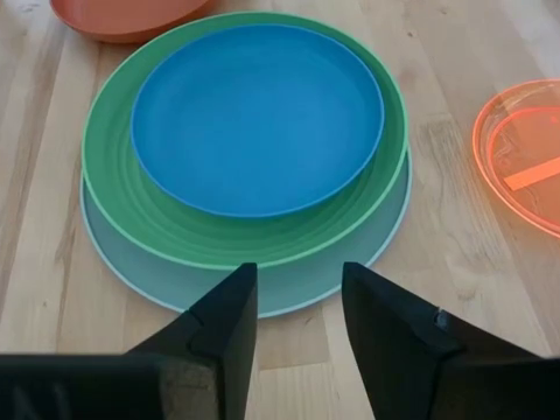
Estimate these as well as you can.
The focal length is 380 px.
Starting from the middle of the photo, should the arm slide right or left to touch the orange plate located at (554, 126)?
right
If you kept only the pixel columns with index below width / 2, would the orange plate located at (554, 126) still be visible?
no
